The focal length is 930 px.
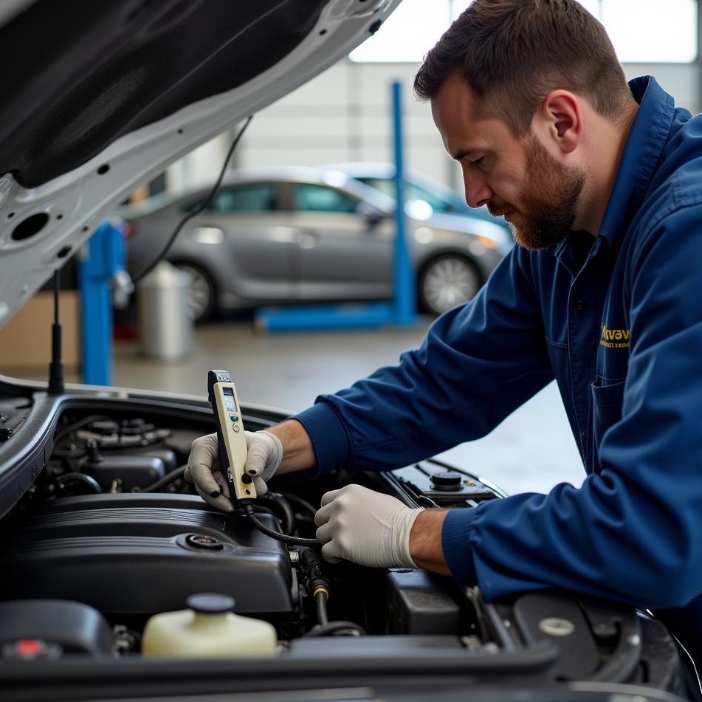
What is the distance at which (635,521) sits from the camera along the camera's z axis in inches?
39.0

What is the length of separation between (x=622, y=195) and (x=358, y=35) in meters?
0.58

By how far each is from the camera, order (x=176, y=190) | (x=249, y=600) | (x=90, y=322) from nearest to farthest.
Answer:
(x=249, y=600) → (x=90, y=322) → (x=176, y=190)

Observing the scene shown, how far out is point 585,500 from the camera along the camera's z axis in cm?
103

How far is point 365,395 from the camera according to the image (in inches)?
66.8

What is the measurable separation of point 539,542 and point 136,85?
851mm

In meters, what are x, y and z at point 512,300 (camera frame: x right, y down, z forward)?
(0.29, -0.09, 1.68)

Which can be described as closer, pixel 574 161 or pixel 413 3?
pixel 574 161

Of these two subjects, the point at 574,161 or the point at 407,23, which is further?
the point at 407,23

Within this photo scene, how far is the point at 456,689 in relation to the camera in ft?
2.64

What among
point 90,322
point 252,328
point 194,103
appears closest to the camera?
point 194,103

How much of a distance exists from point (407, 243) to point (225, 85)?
19.9 feet

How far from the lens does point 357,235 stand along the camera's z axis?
25.2 ft

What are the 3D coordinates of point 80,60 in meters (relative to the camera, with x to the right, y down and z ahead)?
(-0.32, -0.34, 1.11)

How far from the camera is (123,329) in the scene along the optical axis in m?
7.62

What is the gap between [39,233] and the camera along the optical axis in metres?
1.65

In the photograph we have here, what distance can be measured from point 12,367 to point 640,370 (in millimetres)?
5187

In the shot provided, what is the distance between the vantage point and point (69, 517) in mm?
1334

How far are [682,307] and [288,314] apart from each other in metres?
6.78

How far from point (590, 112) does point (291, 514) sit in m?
0.78

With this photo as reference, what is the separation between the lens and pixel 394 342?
23.0 ft

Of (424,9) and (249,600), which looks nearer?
(249,600)

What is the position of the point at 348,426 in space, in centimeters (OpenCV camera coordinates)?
(-1, 13, 165)
